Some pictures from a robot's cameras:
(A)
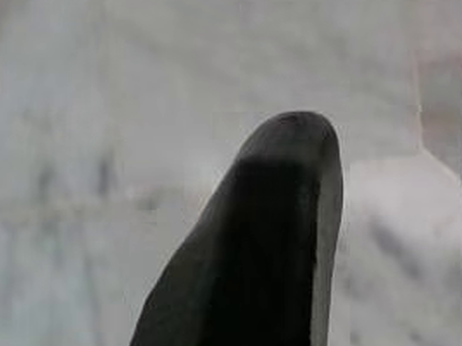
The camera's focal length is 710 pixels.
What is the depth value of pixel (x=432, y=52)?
64.0 cm
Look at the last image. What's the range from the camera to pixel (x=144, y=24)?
74.3 cm
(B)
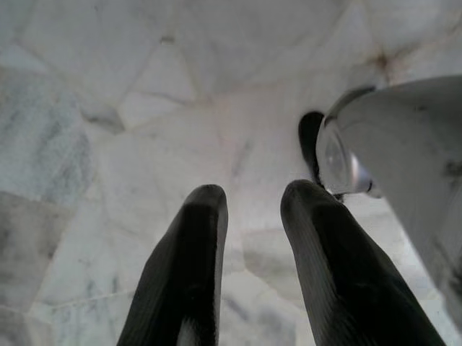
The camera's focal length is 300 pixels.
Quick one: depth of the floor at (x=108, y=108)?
71.7 cm
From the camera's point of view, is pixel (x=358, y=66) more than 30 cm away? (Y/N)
Y
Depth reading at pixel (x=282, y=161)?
65.5 cm
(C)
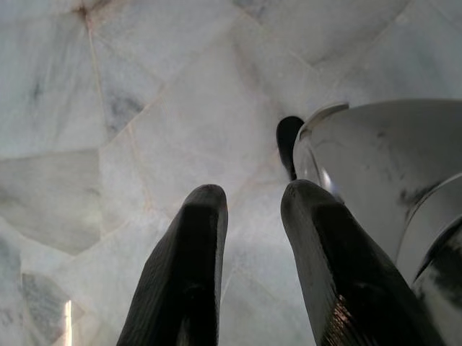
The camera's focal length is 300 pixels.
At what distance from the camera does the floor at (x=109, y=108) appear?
69.1 cm
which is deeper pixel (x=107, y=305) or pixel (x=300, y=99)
Pixel (x=107, y=305)
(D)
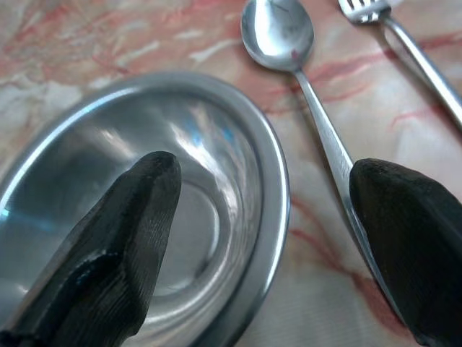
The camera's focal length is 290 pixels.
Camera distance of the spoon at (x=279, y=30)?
15.5 cm
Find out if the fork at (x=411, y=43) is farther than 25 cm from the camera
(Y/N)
N
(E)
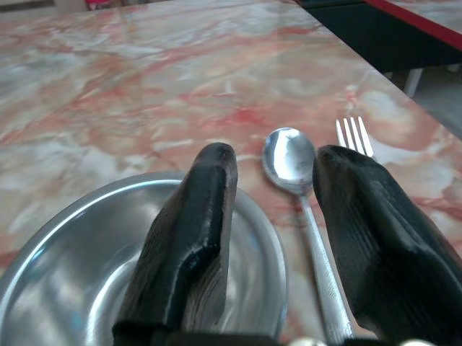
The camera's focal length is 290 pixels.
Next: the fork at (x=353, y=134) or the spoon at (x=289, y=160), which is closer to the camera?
The spoon
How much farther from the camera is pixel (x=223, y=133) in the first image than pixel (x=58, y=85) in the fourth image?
50.1 cm
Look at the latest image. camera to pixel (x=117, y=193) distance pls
15.7 cm
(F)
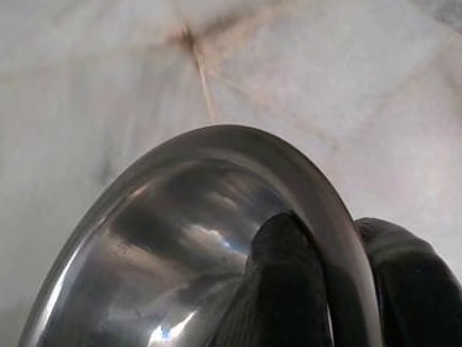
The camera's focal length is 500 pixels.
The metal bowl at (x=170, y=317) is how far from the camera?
16.2 cm
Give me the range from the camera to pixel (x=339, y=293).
6.8 cm
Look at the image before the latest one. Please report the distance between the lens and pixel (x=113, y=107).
32.9 cm
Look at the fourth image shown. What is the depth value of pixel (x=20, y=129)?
22.0 cm
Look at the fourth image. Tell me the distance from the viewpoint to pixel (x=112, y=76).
21.6 cm
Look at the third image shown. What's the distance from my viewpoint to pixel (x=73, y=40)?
68.6 cm
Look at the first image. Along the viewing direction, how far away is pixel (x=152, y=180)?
77.8 cm
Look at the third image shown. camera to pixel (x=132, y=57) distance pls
67.1 cm
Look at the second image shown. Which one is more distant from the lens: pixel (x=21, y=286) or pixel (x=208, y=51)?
Pixel (x=21, y=286)
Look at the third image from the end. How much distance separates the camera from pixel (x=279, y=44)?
15.4 cm
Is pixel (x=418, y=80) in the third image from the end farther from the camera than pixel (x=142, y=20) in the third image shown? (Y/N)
N
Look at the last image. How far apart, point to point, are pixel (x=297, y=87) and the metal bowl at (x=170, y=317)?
57.3 cm
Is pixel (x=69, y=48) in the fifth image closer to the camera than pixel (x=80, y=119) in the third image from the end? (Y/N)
N
